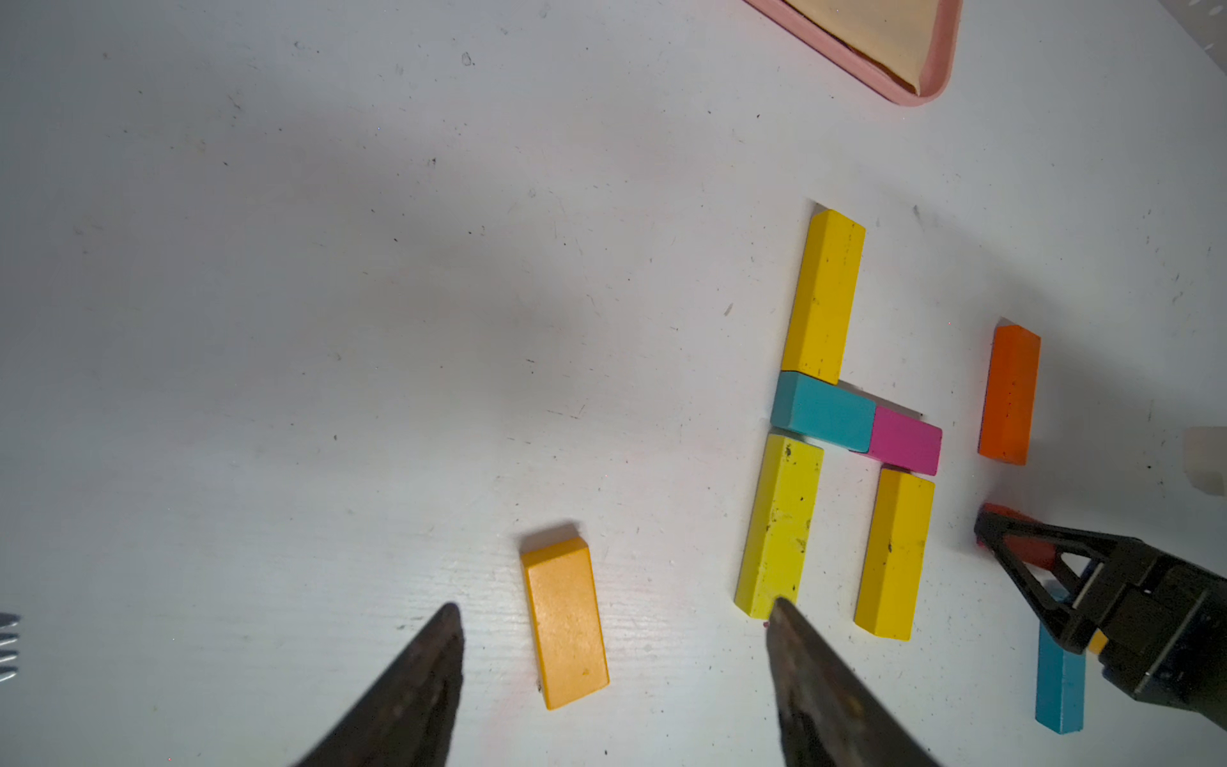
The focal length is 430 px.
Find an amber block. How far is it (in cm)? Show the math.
Position in the image: (564, 624)
Edges: (531, 621), (598, 610)
Apparent span = sqrt((598 - 531)^2 + (621 - 610)^2) = 68 px
True span: about 2.9 cm
Distance = focal length * true span / apparent span = 430 * 2.9 / 68 = 18.3 cm
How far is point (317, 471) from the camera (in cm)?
16.7
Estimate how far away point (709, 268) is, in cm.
22.9
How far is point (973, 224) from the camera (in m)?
0.30
